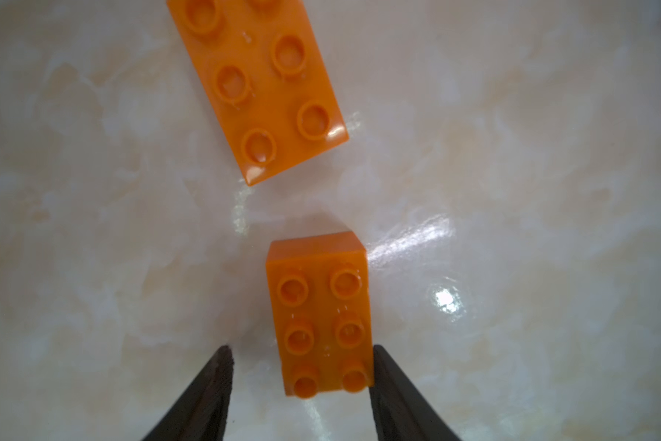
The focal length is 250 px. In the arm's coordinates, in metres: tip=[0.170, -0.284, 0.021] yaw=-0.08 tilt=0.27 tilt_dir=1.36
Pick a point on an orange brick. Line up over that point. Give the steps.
Orange brick: pixel (322, 315)
Where the gripper would land: (303, 356)
Offset right in the picture ≈ 0.006 m
Offset up in the picture ≈ 0.026 m
Picture right, in the arm's axes = (cos(yaw), sin(yaw)) = (cos(-0.08), sin(-0.08)) = (0.997, -0.080)
Picture up, in the arm's axes = (-sin(yaw), cos(yaw)) = (0.080, 0.997)
Move = offset right * picture right + offset up * picture up = 0.006 * (0.997, -0.080) + 0.026 * (0.080, 0.997) = (0.008, 0.025) m
Goal = tip + move = (0.170, -0.284) + (0.008, 0.025) = (0.178, -0.259) m
Length of the move = sqrt(0.008^2 + 0.025^2) = 0.026 m
Lined up already (within 0.02 m)? 0.026 >= 0.02, so no
